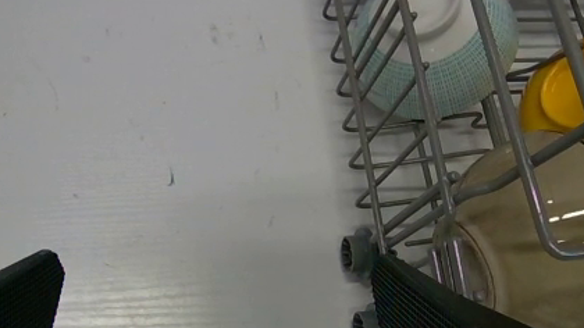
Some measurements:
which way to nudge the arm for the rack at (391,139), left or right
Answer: right
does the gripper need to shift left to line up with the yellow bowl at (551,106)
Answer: no
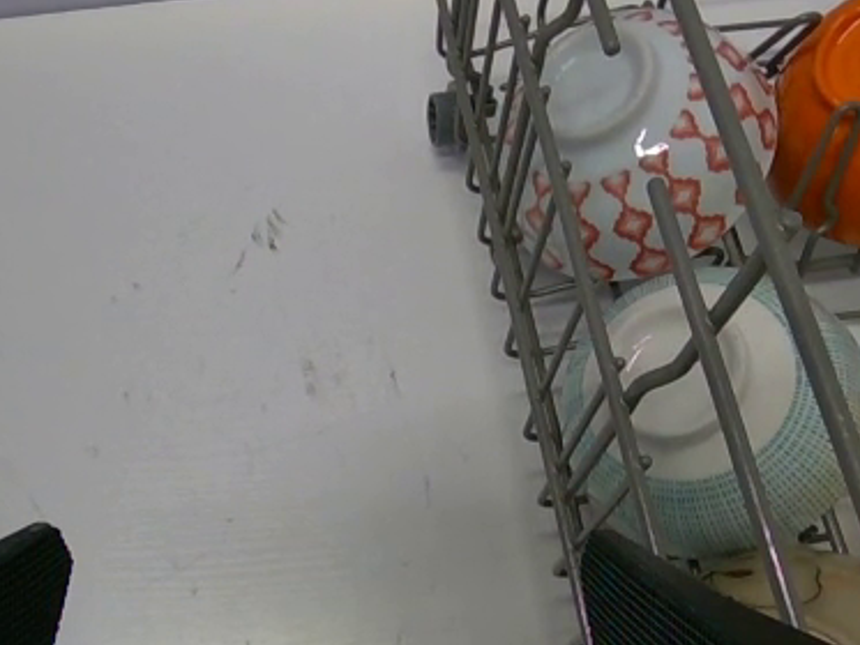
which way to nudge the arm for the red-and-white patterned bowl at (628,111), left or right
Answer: right
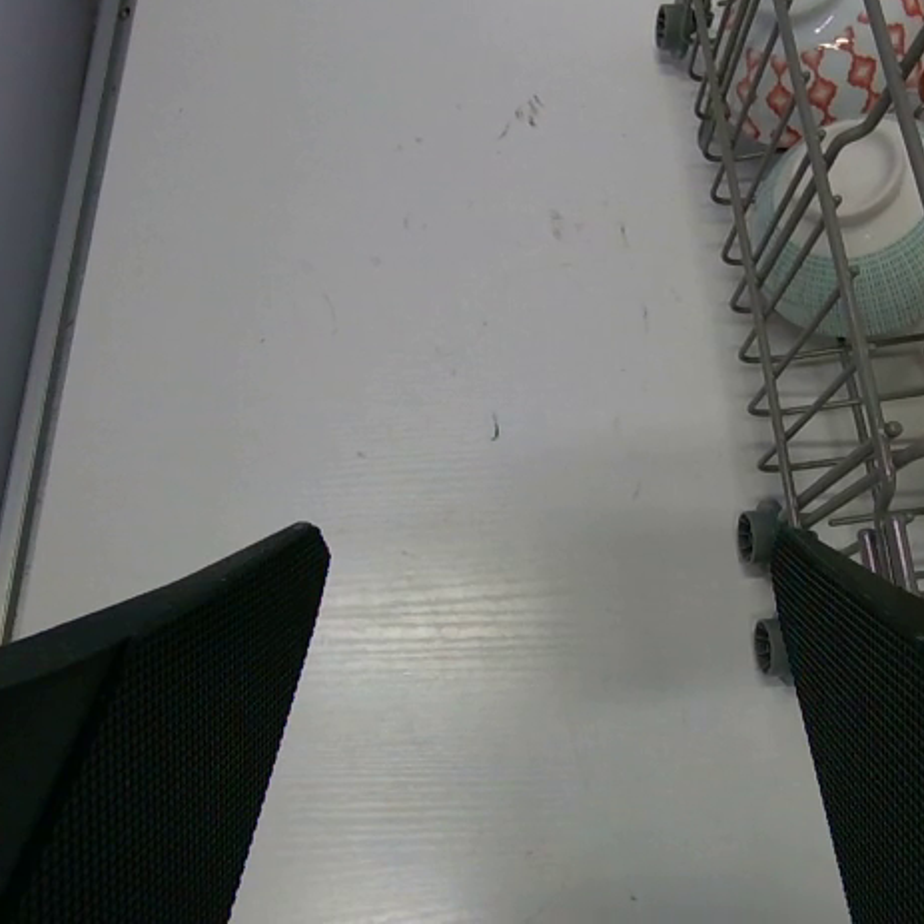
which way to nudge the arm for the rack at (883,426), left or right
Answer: right
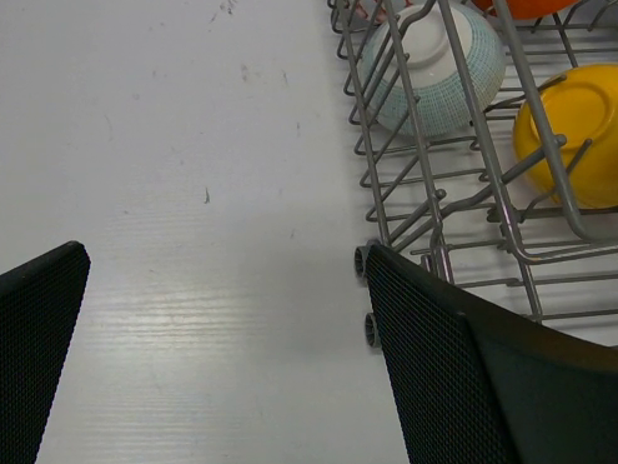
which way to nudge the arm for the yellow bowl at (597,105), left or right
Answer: right
